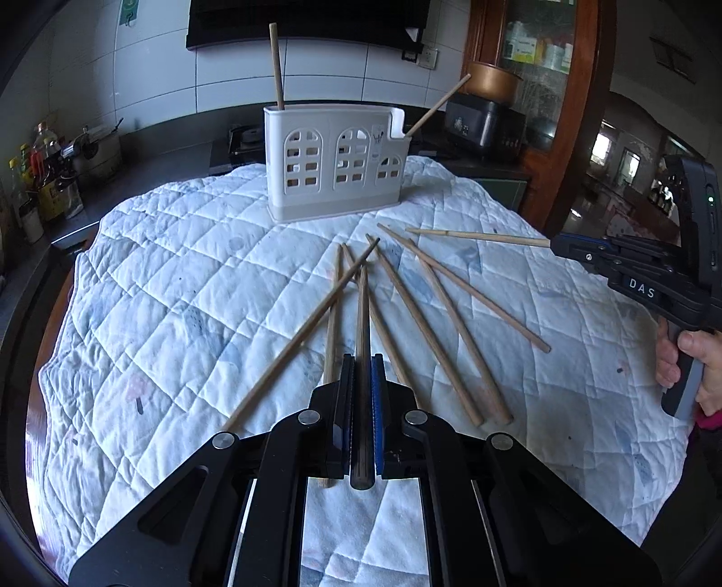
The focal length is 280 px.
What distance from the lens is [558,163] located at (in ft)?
2.621

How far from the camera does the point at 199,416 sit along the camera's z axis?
15.0 cm

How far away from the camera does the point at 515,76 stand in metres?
0.664

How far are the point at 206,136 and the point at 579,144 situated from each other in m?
1.386

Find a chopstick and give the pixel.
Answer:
(362, 342)

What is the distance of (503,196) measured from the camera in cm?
90.7

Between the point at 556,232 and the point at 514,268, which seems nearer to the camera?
the point at 514,268

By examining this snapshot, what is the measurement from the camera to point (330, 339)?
0.207 meters

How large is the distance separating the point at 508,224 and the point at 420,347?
0.322m

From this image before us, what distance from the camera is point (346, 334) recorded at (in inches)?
8.61

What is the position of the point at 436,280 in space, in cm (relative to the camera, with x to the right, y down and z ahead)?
(7.3, -1.2, 27.5)

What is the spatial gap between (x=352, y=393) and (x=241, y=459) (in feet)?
0.152

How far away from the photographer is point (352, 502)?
125 mm

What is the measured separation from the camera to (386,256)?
0.302m

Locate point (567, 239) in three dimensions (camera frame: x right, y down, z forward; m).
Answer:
(0.167, -0.043, 0.181)

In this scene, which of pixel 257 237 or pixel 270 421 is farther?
pixel 257 237

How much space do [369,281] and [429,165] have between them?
0.457 m

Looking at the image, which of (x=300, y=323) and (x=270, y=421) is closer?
(x=270, y=421)
